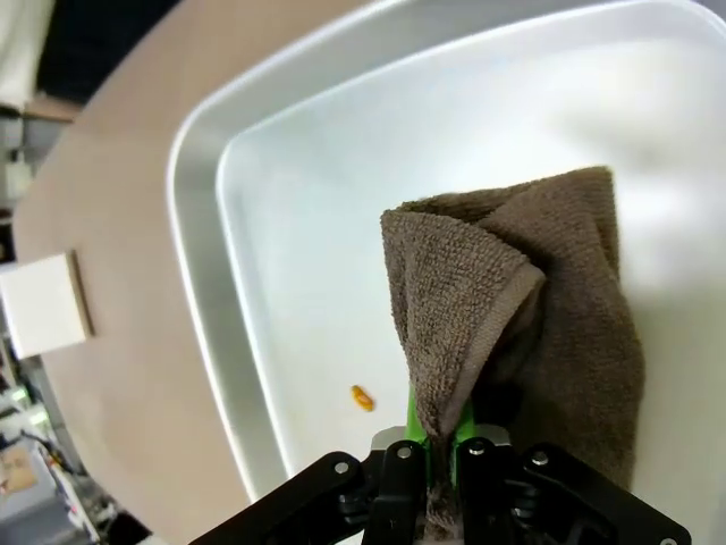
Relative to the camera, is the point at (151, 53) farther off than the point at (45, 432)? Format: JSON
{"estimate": false}
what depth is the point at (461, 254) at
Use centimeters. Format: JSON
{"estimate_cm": 11.7}
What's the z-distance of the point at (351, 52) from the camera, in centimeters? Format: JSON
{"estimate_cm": 14.7}
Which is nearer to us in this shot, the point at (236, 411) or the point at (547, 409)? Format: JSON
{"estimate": "point at (547, 409)"}
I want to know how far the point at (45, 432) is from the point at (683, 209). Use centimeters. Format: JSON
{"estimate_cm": 234.0}
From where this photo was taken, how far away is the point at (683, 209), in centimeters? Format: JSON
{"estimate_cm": 10.4}
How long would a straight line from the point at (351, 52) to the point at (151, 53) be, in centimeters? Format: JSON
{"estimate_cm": 19.3}
